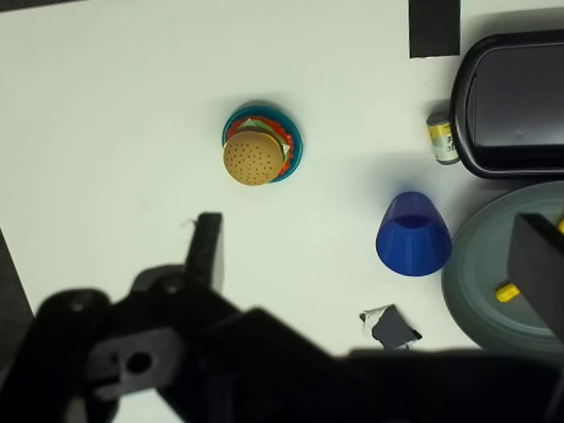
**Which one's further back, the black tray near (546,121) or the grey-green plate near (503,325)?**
the grey-green plate

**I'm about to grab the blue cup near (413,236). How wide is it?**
7.9cm

